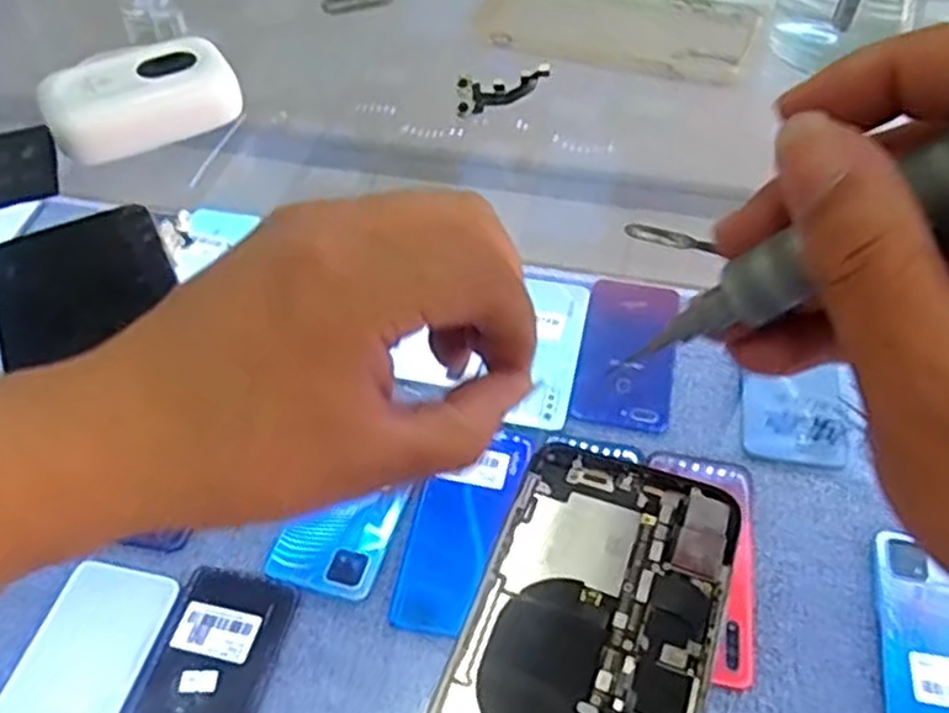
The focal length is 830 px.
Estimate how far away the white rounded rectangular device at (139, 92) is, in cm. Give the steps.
Edge pixels: (47, 127), (232, 68)
Real size parallel to the image plane ~ 9.5 cm
Apparent size = sqrt((232 - 47)**2 + (127 - 68)**2) = 194 px
Distance = focal length * real size / apparent size = 830 * 9.5 / 194 = 40.6 cm
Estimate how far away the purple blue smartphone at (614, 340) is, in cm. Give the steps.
Edge pixels: (642, 285), (618, 428)
Real size parallel to the image plane ~ 11.7 cm
Apparent size = sqrt((642 - 618)**2 + (428 - 285)**2) = 145 px
Distance = focal length * real size / apparent size = 830 * 11.7 / 145 = 67.0 cm
